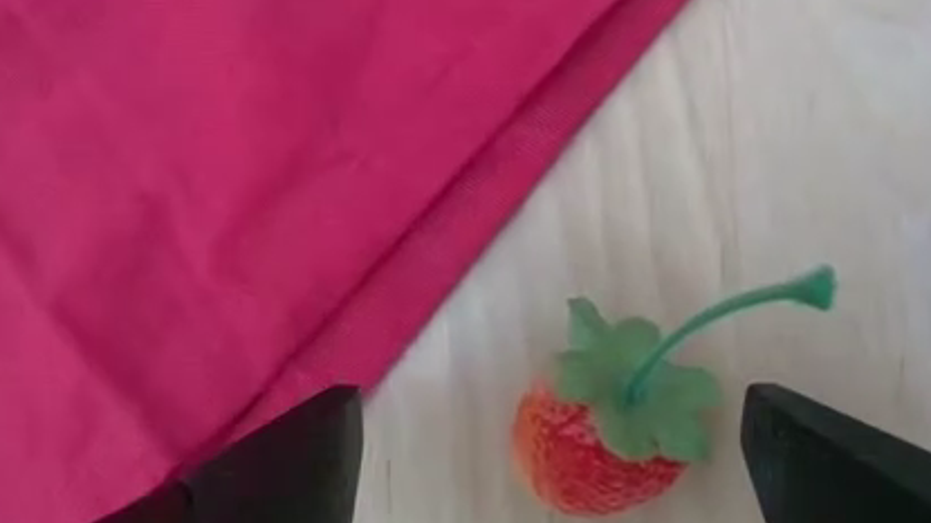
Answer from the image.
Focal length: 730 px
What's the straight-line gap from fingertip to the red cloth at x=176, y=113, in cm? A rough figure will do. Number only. 8
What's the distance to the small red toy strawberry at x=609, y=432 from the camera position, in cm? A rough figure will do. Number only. 11
